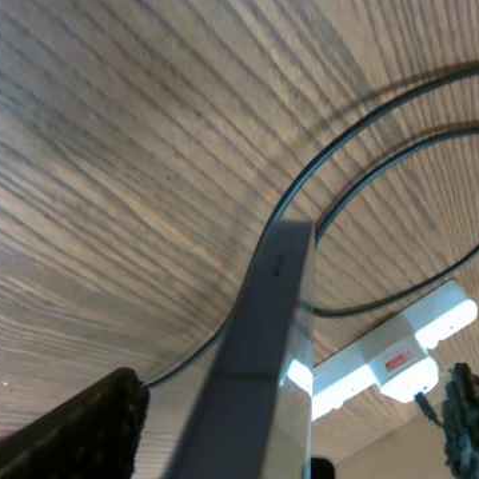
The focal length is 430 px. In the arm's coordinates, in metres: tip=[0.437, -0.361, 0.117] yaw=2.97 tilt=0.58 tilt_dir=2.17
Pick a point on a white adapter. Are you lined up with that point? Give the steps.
White adapter: at (387, 359)
Where the gripper would land: (171, 108)
Error right in the image ≈ 0.116 m
Error up in the image ≈ -0.239 m
Image right, in the arm's axes = (cos(yaw), sin(yaw)) = (cos(2.97), sin(2.97)) = (-0.985, 0.171)
Image up, in the arm's axes = (-sin(yaw), cos(yaw)) = (-0.171, -0.985)
Move = error right × image right + error up × image up = 0.116 × (-0.985, 0.171) + (-0.239) × (-0.171, -0.985) = (-0.073, 0.255) m
New position = tip + move = (0.437, -0.361) + (-0.073, 0.255) = (0.364, -0.106) m
Distance to move = √((-0.073)² + 0.255²) = 0.265 m
Lined up (within 0.02 m)? 0.265 ≥ 0.02, so no
